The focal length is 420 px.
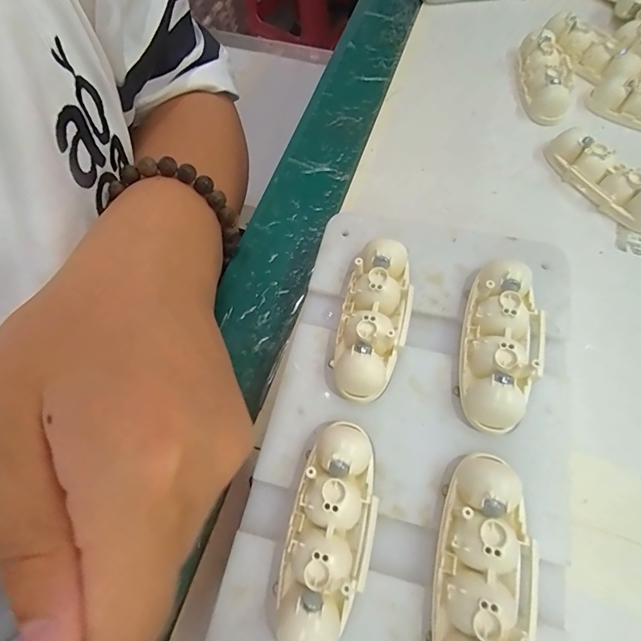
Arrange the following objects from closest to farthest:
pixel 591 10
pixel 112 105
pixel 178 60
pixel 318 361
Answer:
pixel 318 361
pixel 112 105
pixel 178 60
pixel 591 10

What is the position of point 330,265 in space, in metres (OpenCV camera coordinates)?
(0.004, -0.024, 0.173)

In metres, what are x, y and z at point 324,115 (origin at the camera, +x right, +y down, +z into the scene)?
(0.002, -0.118, 0.234)

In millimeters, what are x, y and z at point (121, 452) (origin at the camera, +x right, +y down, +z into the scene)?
(-44, 29, 92)

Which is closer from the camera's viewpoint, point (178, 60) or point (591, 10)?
point (178, 60)

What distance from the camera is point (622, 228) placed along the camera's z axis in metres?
0.193

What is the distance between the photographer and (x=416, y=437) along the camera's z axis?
0.478 ft

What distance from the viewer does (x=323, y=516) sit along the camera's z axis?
0.126 metres

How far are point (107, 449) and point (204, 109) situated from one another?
0.221 meters

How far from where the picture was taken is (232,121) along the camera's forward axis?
25.8cm

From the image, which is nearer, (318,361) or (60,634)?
(60,634)

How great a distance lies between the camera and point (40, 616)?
0.092m

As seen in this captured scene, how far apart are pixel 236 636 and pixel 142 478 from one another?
6.8 centimetres

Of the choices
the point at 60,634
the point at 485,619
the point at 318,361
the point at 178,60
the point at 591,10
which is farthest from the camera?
the point at 591,10

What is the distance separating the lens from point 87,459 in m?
0.091

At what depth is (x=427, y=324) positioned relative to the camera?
0.165m

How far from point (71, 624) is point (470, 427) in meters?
0.121

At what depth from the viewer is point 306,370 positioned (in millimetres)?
156

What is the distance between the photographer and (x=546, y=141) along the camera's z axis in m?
0.213

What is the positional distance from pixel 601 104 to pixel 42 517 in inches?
11.65

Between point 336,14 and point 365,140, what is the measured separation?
150.1 cm

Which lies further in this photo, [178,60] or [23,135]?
[178,60]

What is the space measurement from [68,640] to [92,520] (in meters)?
0.027
